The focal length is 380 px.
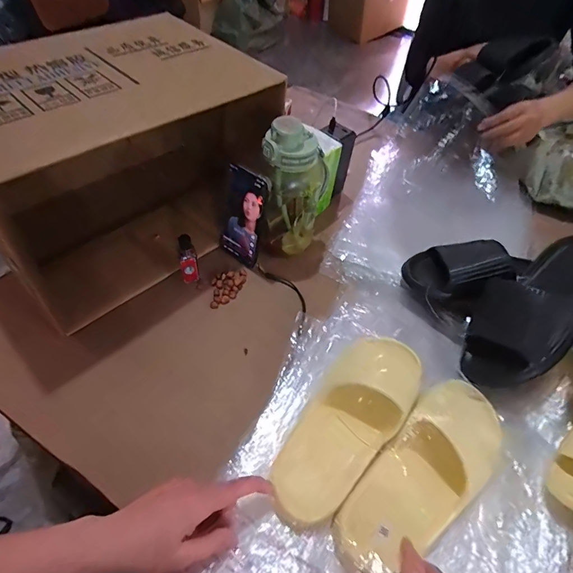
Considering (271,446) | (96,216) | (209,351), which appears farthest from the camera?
(96,216)

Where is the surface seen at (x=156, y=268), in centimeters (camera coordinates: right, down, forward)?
(-20.2, -2.8, 59.4)

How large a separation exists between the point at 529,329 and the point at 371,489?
0.275 metres

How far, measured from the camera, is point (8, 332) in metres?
0.561

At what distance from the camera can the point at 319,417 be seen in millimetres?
440

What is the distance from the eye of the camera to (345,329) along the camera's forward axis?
1.678ft

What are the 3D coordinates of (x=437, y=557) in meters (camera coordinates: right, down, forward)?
(0.154, 0.277, 0.391)

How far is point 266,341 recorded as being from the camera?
620 millimetres

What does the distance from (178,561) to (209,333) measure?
30.2cm

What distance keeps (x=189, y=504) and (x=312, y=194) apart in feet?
1.376

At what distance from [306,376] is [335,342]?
0.059m

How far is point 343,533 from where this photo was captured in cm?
39.0

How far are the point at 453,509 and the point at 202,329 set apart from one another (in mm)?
387

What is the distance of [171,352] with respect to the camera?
566 mm

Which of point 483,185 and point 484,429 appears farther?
point 483,185

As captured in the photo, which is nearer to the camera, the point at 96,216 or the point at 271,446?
the point at 271,446

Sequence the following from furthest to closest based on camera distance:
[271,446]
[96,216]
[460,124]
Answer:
[96,216]
[460,124]
[271,446]

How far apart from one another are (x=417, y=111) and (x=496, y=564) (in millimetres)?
688

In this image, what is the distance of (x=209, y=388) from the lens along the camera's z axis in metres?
0.602

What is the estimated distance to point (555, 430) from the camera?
0.473 meters

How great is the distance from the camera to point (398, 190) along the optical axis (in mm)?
746

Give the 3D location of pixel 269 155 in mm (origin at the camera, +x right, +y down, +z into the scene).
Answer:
(-22, -174, 507)

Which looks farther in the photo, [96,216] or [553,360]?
[96,216]
